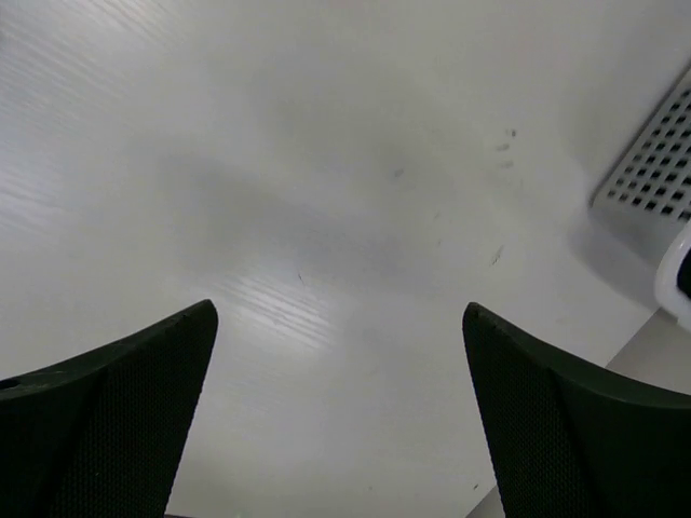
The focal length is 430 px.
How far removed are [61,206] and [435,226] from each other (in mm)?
236

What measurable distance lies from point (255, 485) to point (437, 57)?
0.37 metres

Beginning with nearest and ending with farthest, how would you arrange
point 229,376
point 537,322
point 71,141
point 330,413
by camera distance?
1. point 71,141
2. point 229,376
3. point 330,413
4. point 537,322

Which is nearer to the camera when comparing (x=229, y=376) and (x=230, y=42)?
(x=230, y=42)

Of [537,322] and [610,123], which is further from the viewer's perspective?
[537,322]

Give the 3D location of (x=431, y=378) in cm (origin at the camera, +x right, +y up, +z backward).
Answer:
(6.9, -11.1, -38.4)

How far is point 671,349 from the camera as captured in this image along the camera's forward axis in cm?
44.6

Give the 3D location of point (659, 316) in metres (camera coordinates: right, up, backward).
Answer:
(0.339, -0.068, -0.468)

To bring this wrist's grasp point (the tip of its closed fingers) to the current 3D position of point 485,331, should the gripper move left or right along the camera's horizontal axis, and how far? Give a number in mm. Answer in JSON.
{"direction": "right", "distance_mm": 44}

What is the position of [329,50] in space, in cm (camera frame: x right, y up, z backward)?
(-1.4, 11.7, -24.0)

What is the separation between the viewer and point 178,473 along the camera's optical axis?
340mm

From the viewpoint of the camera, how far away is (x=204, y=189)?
0.25 metres

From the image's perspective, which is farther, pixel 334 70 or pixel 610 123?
pixel 610 123

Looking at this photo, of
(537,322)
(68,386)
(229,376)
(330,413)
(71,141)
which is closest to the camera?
(68,386)

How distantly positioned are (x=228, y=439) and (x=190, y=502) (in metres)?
0.07

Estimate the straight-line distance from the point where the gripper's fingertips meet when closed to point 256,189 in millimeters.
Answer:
138

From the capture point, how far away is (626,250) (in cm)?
39.3

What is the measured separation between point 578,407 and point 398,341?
284 mm

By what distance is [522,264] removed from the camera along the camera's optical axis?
0.36 metres

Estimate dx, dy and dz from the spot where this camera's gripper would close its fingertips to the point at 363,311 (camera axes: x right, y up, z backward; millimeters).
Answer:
(12, -24, -178)

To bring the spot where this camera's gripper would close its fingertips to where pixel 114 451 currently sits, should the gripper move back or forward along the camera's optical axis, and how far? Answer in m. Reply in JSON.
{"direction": "back", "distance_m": 0.062}

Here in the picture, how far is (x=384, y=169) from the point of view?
0.28 m

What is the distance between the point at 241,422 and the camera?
0.34 meters

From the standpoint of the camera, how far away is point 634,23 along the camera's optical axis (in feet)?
0.96

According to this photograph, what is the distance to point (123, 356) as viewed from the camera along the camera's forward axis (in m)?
0.09

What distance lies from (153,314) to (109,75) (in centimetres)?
14.4

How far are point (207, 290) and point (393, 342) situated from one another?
0.509 ft
